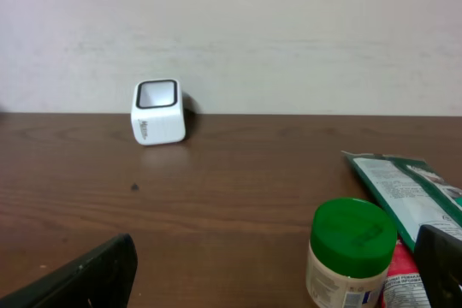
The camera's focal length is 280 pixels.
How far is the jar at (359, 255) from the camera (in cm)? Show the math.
Physical size ≈ 6.0 cm
Edges: (309, 249), (390, 260)
Size in pixels = √((390 - 309)² + (260 - 249)²) = 82 px
Depth = focal length × physical size / size in pixels = 280 × 6.0 / 82 = 20.5 cm
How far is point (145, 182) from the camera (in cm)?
40.6
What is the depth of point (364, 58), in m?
0.541
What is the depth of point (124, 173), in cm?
42.9
